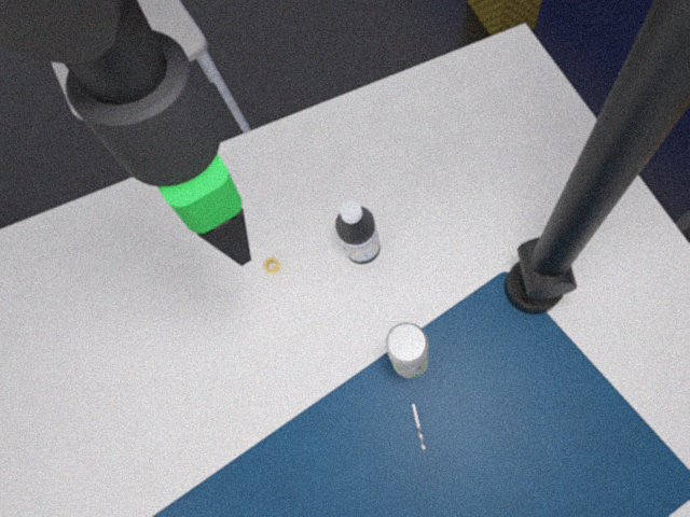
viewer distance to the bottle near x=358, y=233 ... 670 mm
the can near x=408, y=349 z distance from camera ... 568 mm
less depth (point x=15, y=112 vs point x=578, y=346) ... point x=578, y=346
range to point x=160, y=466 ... 696 mm
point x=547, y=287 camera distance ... 586 mm
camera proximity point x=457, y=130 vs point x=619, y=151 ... point x=619, y=151
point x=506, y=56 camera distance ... 877 mm
